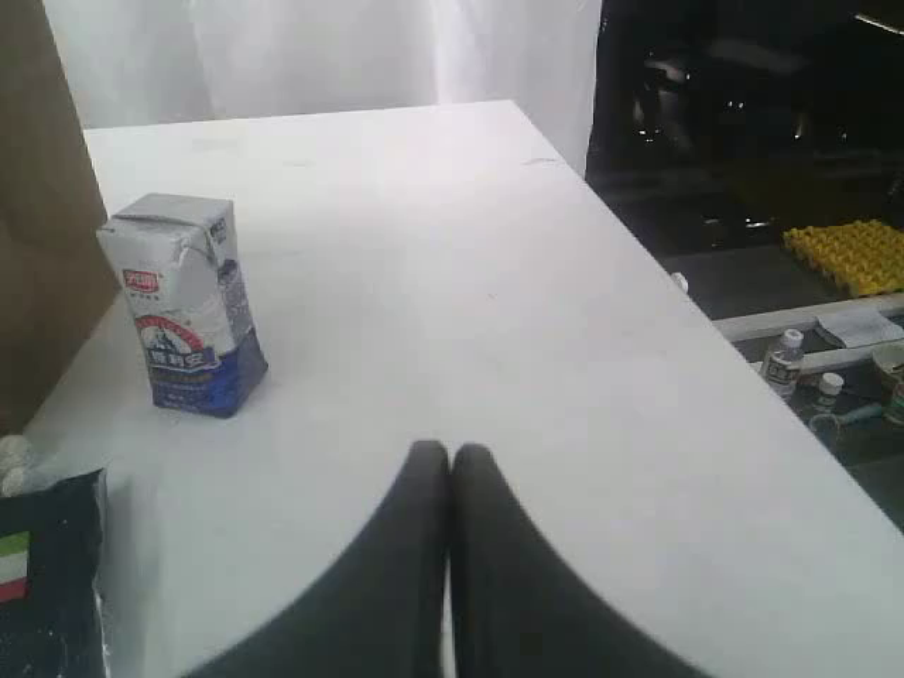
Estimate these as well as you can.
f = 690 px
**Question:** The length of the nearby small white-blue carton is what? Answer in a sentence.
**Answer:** It measures roughly 11.0 cm.

